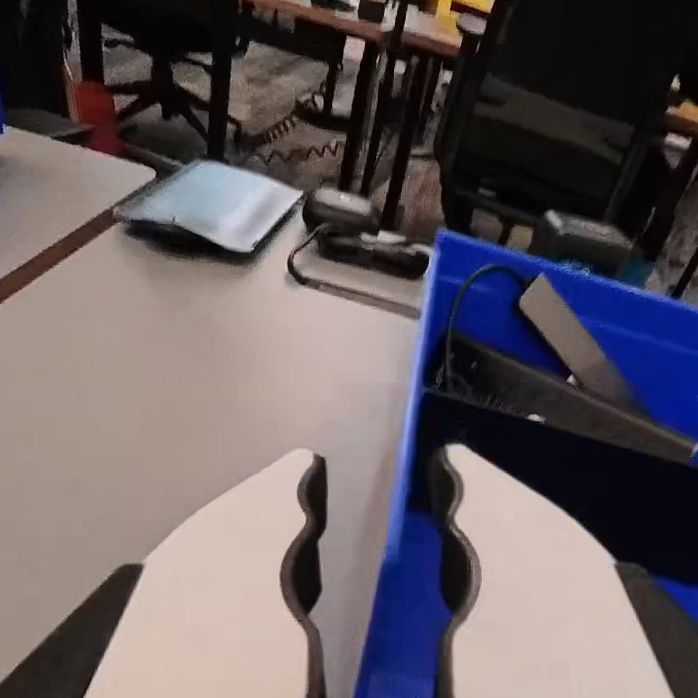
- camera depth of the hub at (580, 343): 397 millimetres.
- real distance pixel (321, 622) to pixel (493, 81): 1716 millimetres.
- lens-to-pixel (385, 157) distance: 3364 millimetres.
